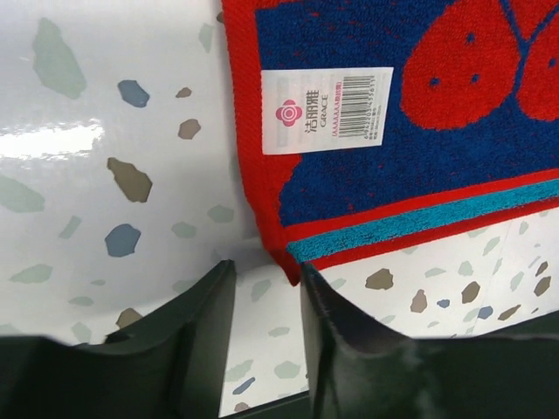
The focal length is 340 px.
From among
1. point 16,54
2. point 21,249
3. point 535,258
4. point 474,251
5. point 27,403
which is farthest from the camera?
point 535,258

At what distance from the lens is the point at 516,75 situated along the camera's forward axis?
14.4cm

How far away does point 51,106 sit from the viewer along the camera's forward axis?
0.105 m

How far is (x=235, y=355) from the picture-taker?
0.183 metres

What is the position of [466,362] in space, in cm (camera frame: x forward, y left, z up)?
(3.2, -1.7, -1.4)

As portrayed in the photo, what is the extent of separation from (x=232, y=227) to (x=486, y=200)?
0.430 feet

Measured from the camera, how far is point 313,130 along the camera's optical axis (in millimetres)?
130

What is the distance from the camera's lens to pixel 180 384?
0.071m

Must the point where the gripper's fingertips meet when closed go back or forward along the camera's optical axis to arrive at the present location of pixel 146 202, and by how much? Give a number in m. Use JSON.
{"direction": "back", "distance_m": 0.019}

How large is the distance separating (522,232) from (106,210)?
23.0 cm

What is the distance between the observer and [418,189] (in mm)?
158

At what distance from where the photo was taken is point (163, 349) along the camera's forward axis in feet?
0.204

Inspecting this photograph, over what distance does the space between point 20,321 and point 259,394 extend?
0.133 m

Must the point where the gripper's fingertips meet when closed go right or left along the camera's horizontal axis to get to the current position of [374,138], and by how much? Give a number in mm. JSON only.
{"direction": "right", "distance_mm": 44}

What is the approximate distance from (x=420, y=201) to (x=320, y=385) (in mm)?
108

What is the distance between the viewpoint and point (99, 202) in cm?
12.4

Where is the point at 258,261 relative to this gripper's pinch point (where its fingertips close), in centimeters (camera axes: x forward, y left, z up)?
(1.0, 0.4, 0.2)

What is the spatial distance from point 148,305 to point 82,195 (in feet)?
0.189

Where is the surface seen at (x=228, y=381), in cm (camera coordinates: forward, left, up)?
(19.1, 3.2, -9.6)

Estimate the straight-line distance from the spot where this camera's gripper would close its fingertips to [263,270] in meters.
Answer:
0.014

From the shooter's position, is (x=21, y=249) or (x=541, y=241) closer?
(x=21, y=249)

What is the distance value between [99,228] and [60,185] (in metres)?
0.020

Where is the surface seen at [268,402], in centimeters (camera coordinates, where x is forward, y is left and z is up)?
(21.2, 1.0, -12.0)

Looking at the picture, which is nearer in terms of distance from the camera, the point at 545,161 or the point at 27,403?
the point at 27,403

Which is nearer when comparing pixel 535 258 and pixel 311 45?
pixel 311 45

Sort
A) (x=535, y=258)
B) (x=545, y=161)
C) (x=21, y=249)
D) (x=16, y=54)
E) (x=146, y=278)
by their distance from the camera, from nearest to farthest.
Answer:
(x=16, y=54) → (x=21, y=249) → (x=146, y=278) → (x=545, y=161) → (x=535, y=258)

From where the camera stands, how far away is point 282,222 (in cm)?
14.6
